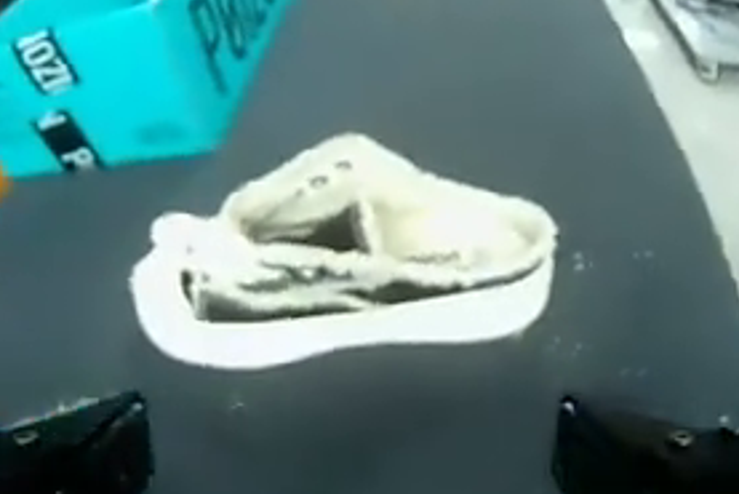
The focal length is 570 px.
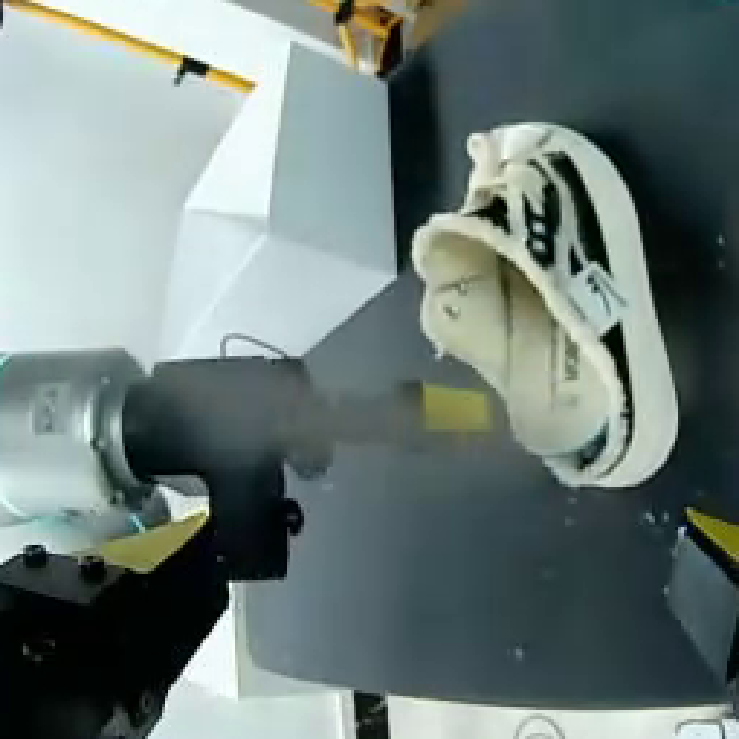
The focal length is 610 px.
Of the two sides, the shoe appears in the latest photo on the right.
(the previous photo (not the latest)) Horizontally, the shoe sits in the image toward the left.
